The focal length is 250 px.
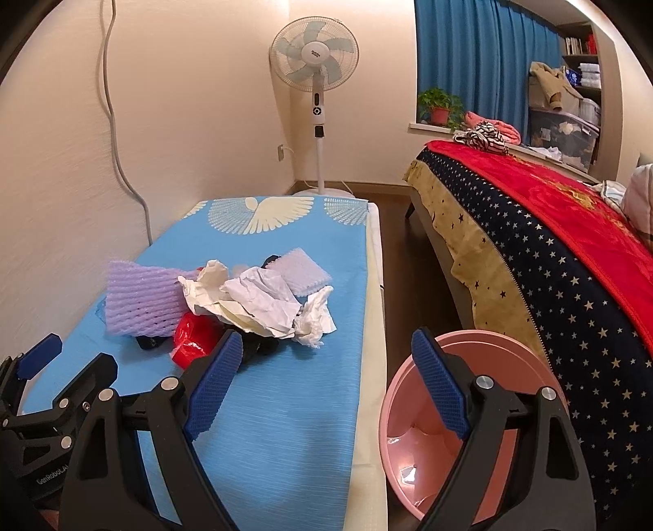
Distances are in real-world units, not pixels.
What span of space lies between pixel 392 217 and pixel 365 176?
0.389 metres

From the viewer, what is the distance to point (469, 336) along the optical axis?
0.272m

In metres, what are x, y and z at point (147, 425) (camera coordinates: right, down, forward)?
(-0.058, 0.051, 0.054)

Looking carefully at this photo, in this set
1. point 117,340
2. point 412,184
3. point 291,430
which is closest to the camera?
point 291,430

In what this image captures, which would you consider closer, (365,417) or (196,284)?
(365,417)

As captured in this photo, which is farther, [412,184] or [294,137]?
[294,137]

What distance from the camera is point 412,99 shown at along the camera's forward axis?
1.223 meters

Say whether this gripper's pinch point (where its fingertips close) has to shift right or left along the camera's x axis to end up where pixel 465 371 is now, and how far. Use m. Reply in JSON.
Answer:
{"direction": "right", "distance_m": 0.050}

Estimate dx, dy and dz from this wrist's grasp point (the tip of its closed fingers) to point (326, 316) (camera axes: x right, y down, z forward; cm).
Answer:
(-0.1, 1.8, 14.9)

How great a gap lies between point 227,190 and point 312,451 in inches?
32.34

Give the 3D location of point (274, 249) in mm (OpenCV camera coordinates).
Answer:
(-92, -33, 433)

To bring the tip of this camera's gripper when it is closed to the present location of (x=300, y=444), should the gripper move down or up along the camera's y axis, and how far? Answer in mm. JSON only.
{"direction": "down", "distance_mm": 110}

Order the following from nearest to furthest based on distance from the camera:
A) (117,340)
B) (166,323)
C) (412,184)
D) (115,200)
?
(166,323) < (117,340) < (115,200) < (412,184)

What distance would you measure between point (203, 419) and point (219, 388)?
0.68 inches

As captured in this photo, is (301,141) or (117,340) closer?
(117,340)

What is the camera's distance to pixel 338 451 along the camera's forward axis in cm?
15.9

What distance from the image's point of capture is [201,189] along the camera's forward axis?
0.638 meters

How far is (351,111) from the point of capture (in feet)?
4.288

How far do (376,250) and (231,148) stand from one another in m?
0.674

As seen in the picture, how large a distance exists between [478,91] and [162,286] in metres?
2.518

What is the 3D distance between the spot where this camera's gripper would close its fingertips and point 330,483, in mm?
125

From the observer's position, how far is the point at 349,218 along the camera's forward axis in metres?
0.493

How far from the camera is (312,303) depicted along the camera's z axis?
28.3cm

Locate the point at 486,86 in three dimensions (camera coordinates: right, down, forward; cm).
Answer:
(141.1, -160.5, 142.9)

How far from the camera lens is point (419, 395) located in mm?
325

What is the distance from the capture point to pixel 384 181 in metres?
1.568

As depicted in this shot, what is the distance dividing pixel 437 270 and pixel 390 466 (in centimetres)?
94.4
